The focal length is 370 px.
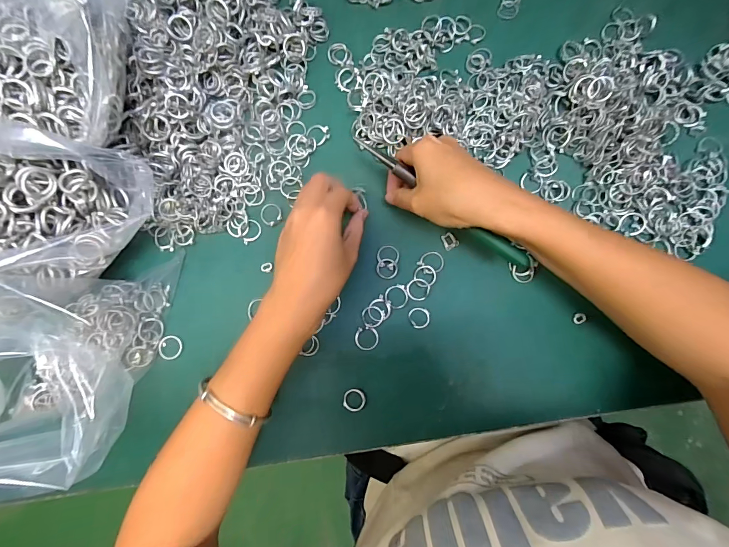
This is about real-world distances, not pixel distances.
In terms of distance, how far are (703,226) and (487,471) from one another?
0.300 m

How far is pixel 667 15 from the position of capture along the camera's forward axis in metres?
0.374

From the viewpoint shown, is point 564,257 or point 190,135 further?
point 190,135

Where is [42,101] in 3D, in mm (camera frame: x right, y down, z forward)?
(-248, -133, 285)

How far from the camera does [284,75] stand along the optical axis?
0.379 m

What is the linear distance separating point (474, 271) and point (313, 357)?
0.568 feet

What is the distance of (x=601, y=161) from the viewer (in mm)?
348

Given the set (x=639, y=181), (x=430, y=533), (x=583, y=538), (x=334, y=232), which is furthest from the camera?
(x=639, y=181)

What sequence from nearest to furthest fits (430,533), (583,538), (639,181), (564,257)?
(583,538) < (430,533) < (564,257) < (639,181)

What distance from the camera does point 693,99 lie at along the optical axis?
36.2 centimetres

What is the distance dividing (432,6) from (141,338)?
1.457ft

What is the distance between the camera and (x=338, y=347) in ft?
1.147

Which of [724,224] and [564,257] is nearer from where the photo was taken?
[564,257]

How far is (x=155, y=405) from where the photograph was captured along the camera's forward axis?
350 millimetres

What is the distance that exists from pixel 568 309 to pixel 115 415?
402mm

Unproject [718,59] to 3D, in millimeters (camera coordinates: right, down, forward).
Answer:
(353, -213, 369)

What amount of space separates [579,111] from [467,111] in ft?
0.341

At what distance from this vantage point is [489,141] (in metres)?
0.363

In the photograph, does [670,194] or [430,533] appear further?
[670,194]

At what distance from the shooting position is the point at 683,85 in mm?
362

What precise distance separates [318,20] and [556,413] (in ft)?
1.487

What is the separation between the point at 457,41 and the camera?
1.262 ft

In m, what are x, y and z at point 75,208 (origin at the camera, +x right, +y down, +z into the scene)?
(-0.239, -0.054, 0.306)
